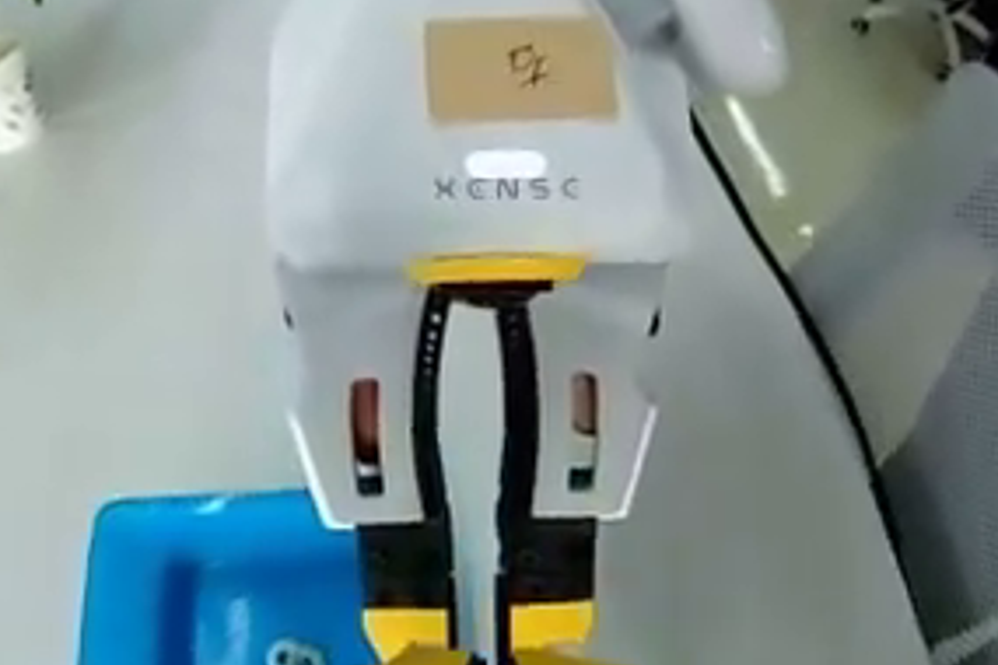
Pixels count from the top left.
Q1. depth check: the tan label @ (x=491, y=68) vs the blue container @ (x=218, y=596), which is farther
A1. The blue container sits farther back.

